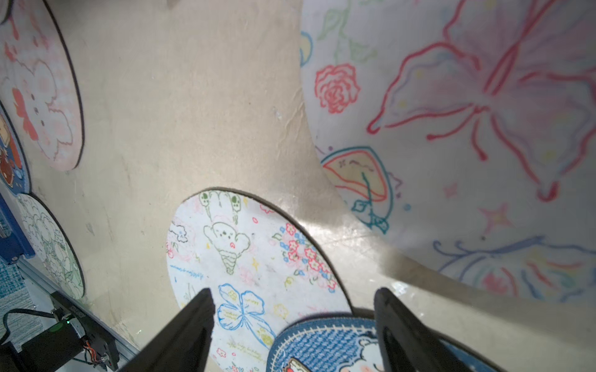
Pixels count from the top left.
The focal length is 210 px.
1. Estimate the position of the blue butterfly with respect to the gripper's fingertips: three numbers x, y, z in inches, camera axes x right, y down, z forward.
[-1.8, 1.8, 2.9]
